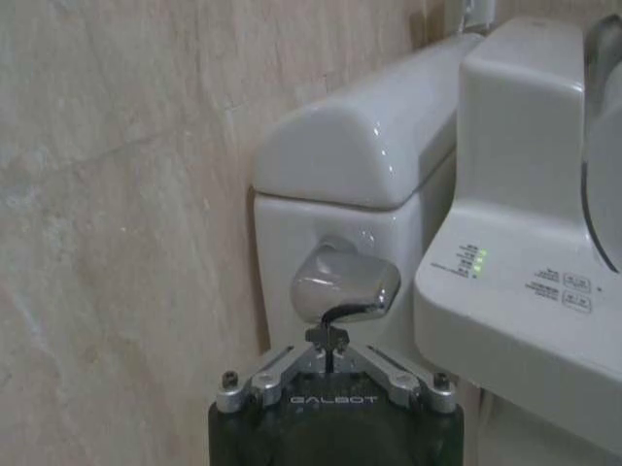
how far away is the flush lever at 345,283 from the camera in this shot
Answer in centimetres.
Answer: 19.7 centimetres
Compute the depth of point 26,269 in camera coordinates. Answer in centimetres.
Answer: 16.9 centimetres
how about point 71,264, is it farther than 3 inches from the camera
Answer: yes
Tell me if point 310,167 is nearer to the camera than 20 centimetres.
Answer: no
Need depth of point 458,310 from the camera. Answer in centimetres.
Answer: 16.0 centimetres
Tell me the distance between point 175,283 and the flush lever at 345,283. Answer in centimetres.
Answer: 12.8 centimetres
